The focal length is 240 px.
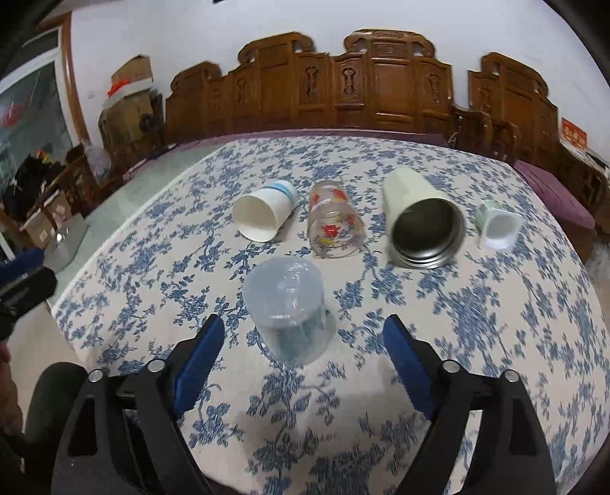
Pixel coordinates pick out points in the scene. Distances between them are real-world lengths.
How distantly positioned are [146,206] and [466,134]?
3.826 ft

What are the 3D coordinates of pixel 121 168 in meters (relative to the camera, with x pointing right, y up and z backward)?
(-1.380, 0.673, -1.286)

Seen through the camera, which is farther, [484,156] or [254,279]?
[484,156]

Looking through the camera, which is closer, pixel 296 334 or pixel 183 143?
pixel 296 334

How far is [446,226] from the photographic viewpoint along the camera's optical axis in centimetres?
24.0

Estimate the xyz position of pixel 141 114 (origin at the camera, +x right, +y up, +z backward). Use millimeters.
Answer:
(-1350, 1185, -1329)

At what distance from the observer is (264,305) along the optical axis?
0.146 meters

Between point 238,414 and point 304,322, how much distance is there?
0.106 meters

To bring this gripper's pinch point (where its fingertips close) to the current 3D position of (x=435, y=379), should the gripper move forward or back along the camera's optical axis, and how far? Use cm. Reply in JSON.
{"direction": "back", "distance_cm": 6.6}

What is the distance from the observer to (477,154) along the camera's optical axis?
608mm

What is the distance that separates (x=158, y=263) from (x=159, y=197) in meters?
0.286

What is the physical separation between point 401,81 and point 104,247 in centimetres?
146.6

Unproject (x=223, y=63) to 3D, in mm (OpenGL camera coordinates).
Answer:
(-572, 1379, -1173)

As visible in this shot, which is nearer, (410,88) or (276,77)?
(410,88)

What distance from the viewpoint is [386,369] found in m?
0.175

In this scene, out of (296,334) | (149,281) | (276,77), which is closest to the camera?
(296,334)

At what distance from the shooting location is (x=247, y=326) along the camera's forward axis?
224mm

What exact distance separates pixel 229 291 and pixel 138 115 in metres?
2.045

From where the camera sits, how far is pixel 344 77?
1032 mm

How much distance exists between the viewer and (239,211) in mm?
303

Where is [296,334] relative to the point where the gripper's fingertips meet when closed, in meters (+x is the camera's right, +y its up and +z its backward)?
(-0.006, -0.016, -0.022)

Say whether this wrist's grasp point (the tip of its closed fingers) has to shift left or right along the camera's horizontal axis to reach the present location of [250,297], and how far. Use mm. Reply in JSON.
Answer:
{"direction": "left", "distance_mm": 36}

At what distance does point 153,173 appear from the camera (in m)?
0.715

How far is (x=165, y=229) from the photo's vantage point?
14.95 inches

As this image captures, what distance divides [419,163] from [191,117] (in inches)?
68.24

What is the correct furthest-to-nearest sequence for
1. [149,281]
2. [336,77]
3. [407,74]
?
[336,77] → [407,74] → [149,281]

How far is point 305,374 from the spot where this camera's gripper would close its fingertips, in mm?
83
